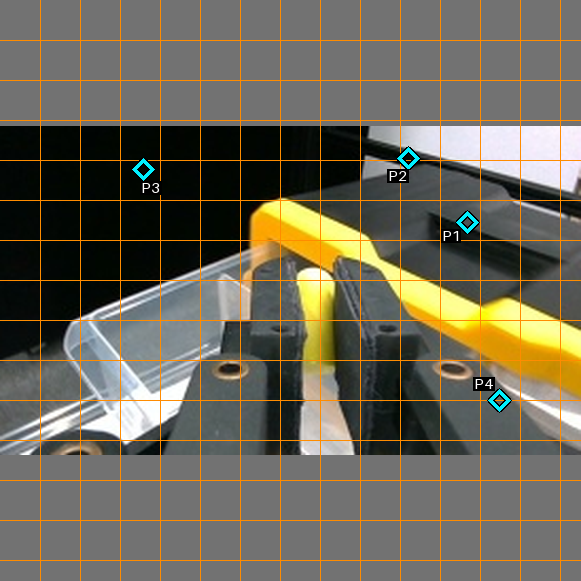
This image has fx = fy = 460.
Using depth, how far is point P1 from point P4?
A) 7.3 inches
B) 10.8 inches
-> A
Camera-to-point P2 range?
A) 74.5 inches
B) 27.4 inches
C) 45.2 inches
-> C
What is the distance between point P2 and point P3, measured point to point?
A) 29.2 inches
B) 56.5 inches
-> A
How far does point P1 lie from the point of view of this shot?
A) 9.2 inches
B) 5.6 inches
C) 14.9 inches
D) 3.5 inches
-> A
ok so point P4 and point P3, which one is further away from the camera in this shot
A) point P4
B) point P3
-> B
